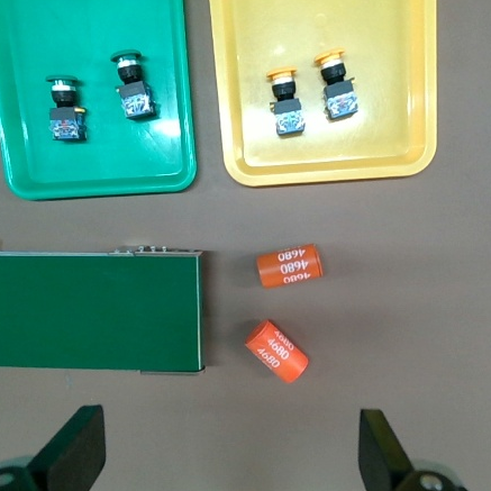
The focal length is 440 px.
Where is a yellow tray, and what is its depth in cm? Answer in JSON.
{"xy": [265, 29], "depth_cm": 54.2}
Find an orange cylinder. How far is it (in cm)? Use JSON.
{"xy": [267, 343], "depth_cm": 58.1}
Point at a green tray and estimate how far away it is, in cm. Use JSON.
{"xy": [41, 34], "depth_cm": 55.3}
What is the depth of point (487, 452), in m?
0.636
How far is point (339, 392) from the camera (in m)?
0.628
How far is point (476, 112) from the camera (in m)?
0.549
